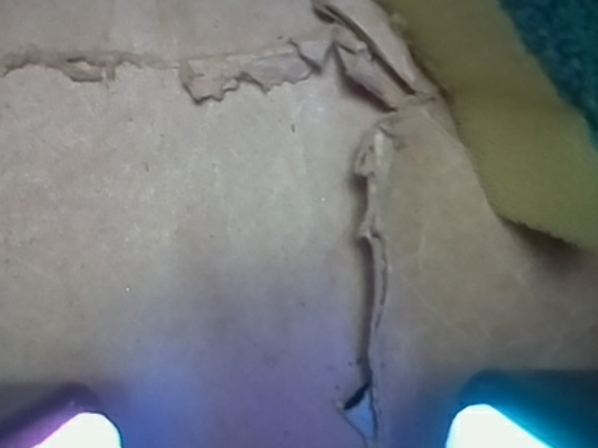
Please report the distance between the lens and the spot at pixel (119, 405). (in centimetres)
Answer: 6.5 cm
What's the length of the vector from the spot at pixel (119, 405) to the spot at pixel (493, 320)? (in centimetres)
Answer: 6.3 cm
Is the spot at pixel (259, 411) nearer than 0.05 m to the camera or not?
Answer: nope
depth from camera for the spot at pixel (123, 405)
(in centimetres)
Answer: 6.5 cm
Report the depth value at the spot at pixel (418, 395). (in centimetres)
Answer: 7.7 cm
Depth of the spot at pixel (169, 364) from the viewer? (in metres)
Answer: 0.067 m
